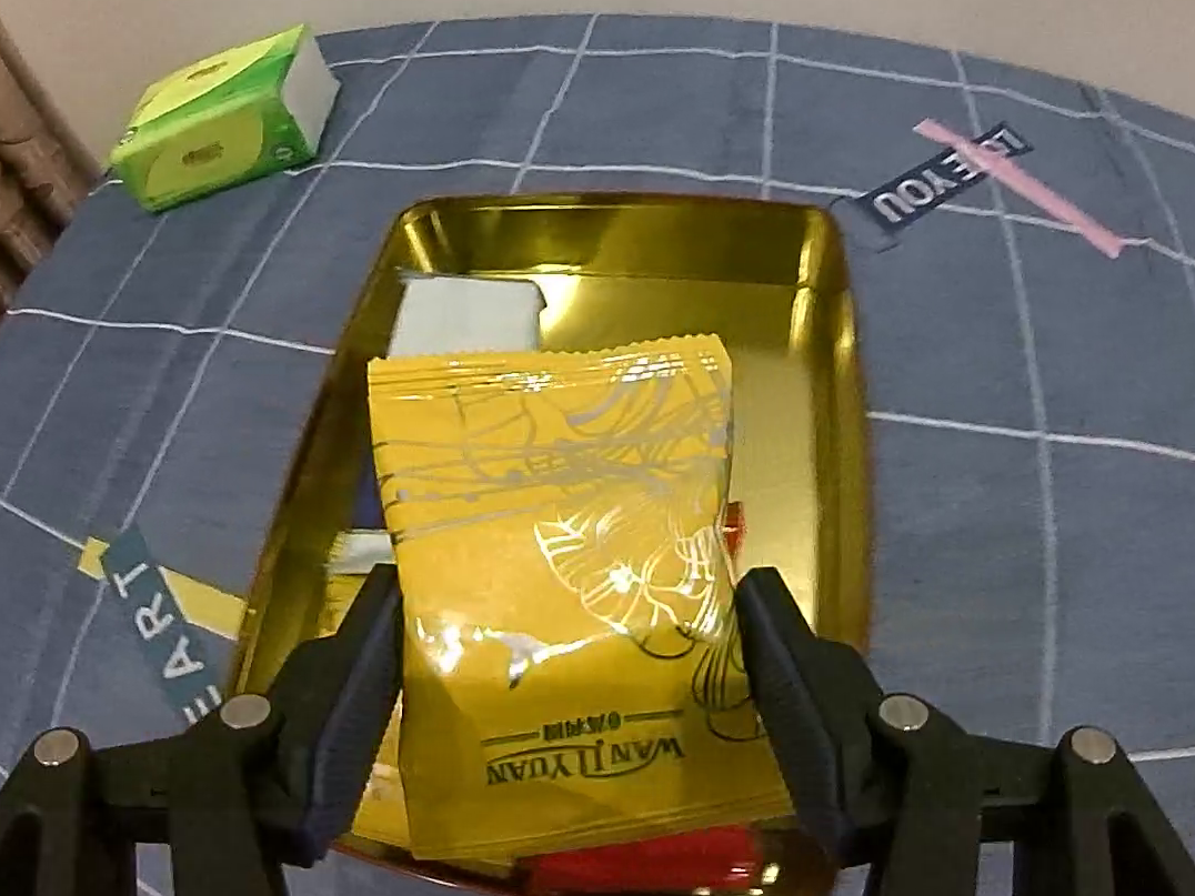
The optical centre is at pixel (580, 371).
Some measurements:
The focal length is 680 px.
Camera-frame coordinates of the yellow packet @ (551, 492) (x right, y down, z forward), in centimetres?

[-0.4, 1.7, 11.8]

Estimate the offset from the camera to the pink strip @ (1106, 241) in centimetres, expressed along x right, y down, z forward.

[27.9, -8.0, 27.0]

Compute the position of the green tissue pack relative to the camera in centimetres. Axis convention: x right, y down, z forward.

[-19.9, -16.5, 34.5]

